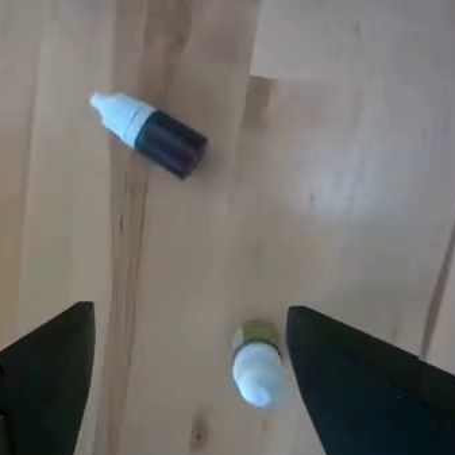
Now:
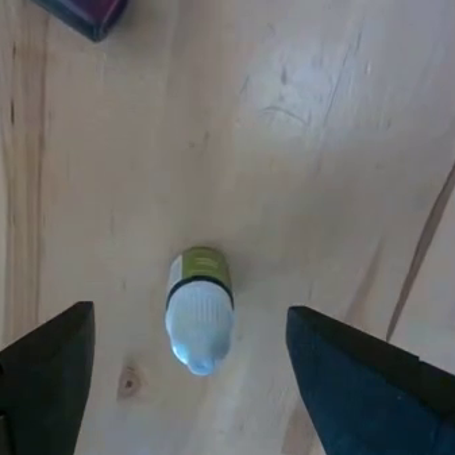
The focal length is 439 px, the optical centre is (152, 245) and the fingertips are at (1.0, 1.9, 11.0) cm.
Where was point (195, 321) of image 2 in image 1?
[254, 370]
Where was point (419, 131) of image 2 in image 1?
[412, 237]
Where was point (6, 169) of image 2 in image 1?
[113, 265]
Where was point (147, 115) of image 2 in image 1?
[216, 227]
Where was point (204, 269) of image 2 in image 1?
[259, 334]
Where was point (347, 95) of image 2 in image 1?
[357, 211]
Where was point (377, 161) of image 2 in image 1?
[383, 258]
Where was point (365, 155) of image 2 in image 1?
[374, 254]
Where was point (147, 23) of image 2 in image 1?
[217, 168]
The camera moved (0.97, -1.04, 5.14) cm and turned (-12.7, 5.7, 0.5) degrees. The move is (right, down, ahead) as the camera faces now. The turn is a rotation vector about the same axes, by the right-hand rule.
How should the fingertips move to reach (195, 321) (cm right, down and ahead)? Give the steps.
In image 1: (254, 370)
Lens distortion: small
Corrected for the turn = (254, 370) rotated by (12.7, -5.7, -0.5) degrees = (206, 268)
Parallax in y = 268 - 321 = -53 px
Pixels from centre = 268 - 245 = 23 px
Depth = (focal length · move down - pixels from centre · move ahead) / parallax = (439 · (-1.04) - 23 · 5.14) / (-53) = (-456.56 - 118.22) / (-53) = -574.78 / (-53) = 10.8 cm
Right of the camera = (x - centre x) · depth / focal length = (195 - 152) · 10.8 / 439 = 1.1 cm
Down from the camera = (y - centre y) · depth / focal length = (321 - 245) · 10.8 / 439 = 1.9 cm
From the fingertips = (right, down, depth) - fingertips = (1.1, 1.9, 10.8) - (1.0, 1.9, 11.0) = (0.1, 0.0, -0.2) cm
Between the fingers? yes
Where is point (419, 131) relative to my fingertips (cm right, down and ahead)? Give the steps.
In image 1: (412, 237)
Lens distortion: small
Corrected for the turn = (412, 237) rotated by (12.7, -5.7, -0.5) degrees = (362, 139)
Parallax in x = 362 - 419 = -57 px
Pixels from centre = 362 - 152 = 210 px
Depth = (focal length · move right - pixels from centre · move ahead) / parallax = (439 · 0.97 - 210 · 5.14) / (-57) = (425.83 - 1079.4) / (-57) = -653.57 / (-57) = 11.5 cm
Right of the camera = (x - centre x) · depth / focal length = (419 - 152) · 11.5 / 439 = 7.0 cm
Down from the camera = (y - centre y) · depth / focal length = (131 - 245) · 11.5 / 439 = -3.0 cm
From the fingertips = (right, down, depth) - fingertips = (7.0, -3.0, 11.5) - (1.0, 1.9, 11.0) = (6.0, -4.9, 0.5) cm
Between the fingers? no
